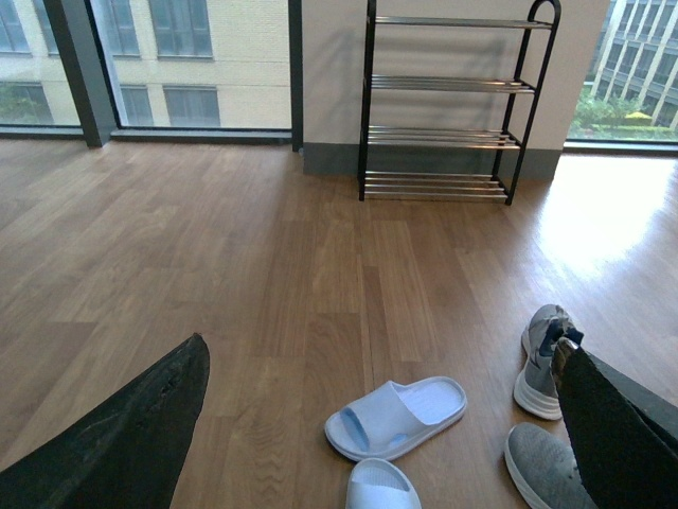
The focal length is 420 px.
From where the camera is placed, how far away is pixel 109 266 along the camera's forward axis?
101.9 centimetres

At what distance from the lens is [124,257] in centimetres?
105.6

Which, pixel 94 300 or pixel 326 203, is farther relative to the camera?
pixel 326 203

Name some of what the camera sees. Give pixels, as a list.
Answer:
- grey knit sneaker (535,467)

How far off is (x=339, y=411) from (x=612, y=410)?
2.062ft

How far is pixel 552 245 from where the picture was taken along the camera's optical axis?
1.14 meters

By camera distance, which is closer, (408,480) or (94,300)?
(408,480)

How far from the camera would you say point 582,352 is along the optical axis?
9.1 centimetres

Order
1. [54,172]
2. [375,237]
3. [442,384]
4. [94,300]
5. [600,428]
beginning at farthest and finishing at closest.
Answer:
1. [54,172]
2. [375,237]
3. [94,300]
4. [442,384]
5. [600,428]

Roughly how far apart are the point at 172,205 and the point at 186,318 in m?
0.57

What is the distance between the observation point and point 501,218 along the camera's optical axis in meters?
1.27

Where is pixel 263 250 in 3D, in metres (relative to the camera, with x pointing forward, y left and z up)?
(1.092, 0.195, 0.022)

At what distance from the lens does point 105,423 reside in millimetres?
69

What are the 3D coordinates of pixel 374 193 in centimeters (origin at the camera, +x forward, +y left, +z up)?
(138.7, -11.6, 21.5)

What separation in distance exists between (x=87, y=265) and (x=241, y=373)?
552mm

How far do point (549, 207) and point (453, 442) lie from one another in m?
0.96

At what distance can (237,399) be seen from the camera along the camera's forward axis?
2.293ft

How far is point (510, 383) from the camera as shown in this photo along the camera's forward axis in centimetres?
74.6
